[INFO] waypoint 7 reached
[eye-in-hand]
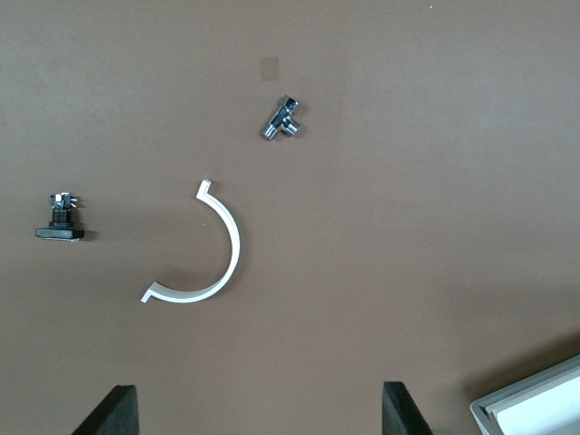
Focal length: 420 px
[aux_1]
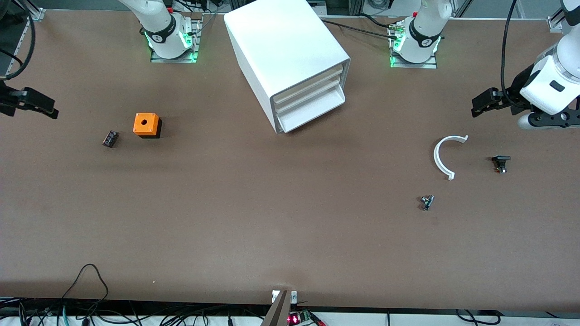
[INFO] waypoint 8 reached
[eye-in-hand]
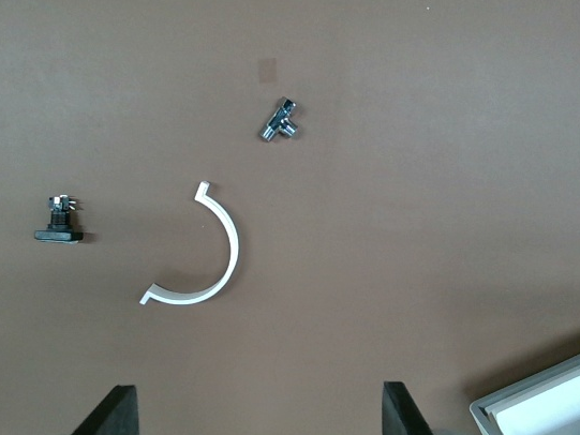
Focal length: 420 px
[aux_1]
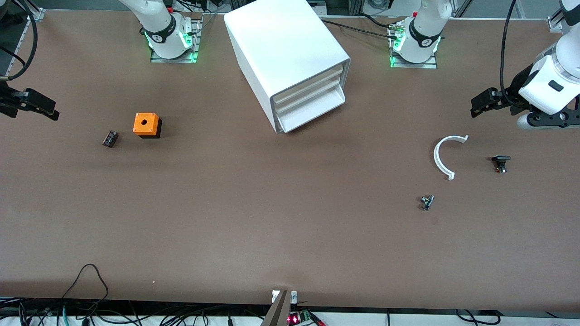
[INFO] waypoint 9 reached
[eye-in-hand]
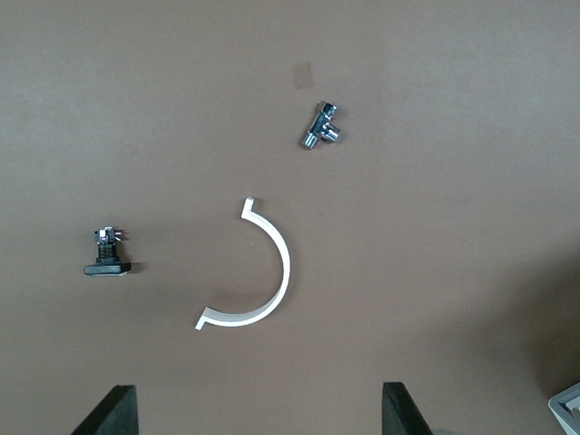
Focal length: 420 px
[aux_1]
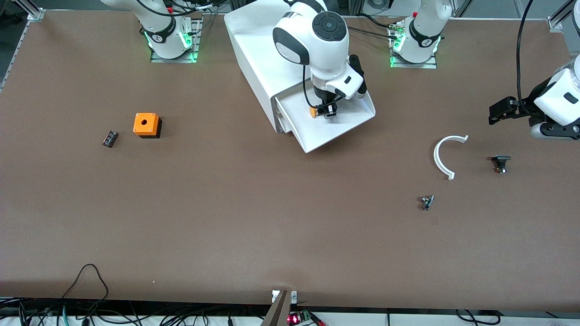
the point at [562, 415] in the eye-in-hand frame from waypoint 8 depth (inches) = 20.4
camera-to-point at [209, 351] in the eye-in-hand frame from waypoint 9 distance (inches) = 23.2
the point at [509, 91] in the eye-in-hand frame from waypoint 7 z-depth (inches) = 21.5
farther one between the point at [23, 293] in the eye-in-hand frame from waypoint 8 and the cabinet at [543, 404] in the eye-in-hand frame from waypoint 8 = point at [23, 293] in the eye-in-hand frame from waypoint 8
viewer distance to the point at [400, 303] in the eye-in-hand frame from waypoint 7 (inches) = 23.4
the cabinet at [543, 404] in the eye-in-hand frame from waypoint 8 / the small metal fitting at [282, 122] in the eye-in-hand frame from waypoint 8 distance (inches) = 19.3
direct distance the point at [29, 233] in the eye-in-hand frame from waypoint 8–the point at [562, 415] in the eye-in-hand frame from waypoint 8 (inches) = 29.7
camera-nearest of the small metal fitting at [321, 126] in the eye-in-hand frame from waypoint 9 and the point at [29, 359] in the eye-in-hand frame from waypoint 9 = small metal fitting at [321, 126] in the eye-in-hand frame from waypoint 9
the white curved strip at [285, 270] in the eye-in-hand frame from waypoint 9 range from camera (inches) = 21.8
